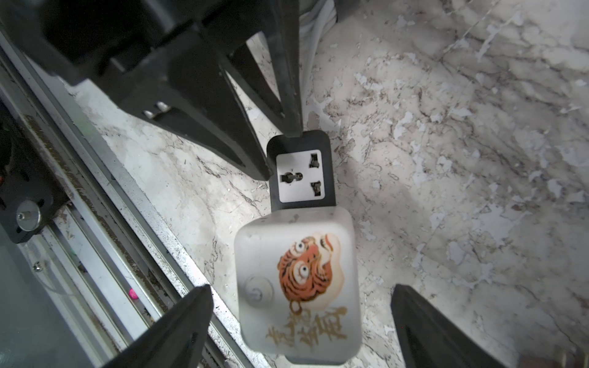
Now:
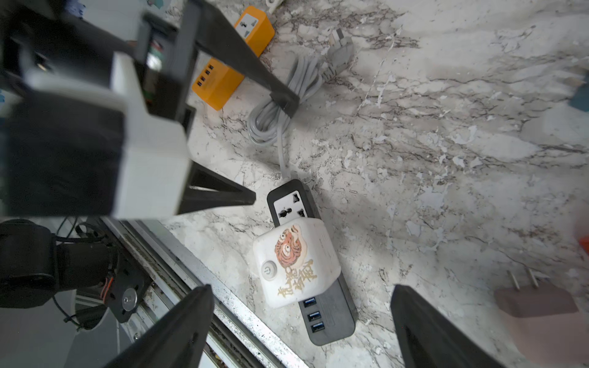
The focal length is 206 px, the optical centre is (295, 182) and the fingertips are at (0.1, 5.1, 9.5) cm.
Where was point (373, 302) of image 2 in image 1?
[370, 320]
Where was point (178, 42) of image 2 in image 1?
out of view
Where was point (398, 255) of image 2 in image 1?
[422, 278]
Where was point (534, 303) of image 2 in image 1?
out of view
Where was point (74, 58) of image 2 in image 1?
out of view
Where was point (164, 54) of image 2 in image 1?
out of view
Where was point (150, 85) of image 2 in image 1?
out of view
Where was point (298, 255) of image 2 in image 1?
[321, 290]
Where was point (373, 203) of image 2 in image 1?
[415, 202]
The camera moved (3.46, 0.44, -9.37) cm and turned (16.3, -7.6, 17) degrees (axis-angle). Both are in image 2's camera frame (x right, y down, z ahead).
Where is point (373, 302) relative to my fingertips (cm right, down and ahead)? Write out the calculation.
Match in image 1: (370, 320)
Lens distortion: small
With the camera's turn undone = (370, 320) rotated by (-16.3, 7.6, -17) degrees = (493, 399)
Parallax in x = 493 − 373 = 120 px
Pixels from centre = 493 − 295 = 198 px
Depth = (focal length × move right − pixels from centre × move ahead) ÷ parallax = (206 × 3.46 − 198 × (-9.37)) ÷ 120 = (712.76 − (-1855.26)) ÷ 120 = 2568.02 ÷ 120 = 21.4 cm
Right of the camera ≈ 8.0 cm
Down from the camera ≈ 11.6 cm
From the fingertips = (right, down, depth) − fingertips = (8.0, 11.6, 21.4) − (0.1, 5.1, 9.5) = (7.9, 6.5, 11.9) cm
If I closed now, would that point be between the fingertips? no
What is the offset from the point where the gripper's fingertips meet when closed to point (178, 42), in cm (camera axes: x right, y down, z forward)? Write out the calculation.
Match in image 1: out of view, so can't triangulate
Estimated depth ≈ 10.7 cm
Right of the camera ≈ -6.1 cm
Down from the camera ≈ -6.8 cm
From the fingertips = (right, down, depth) − fingertips = (-6.1, -6.8, 10.7) − (0.1, 5.1, 9.5) = (-6.2, -11.9, 1.2) cm
If I closed now, would that point be between the fingertips? no
